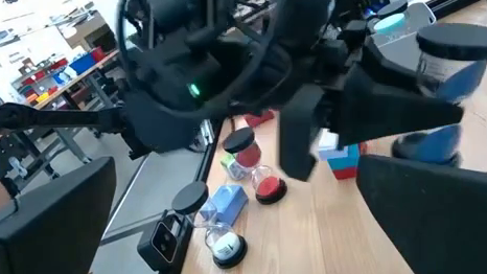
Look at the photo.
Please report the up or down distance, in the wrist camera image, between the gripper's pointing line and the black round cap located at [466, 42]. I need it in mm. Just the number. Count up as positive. 24
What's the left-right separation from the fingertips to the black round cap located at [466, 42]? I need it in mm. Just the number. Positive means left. -151
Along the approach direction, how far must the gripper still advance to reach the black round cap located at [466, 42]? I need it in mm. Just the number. 117
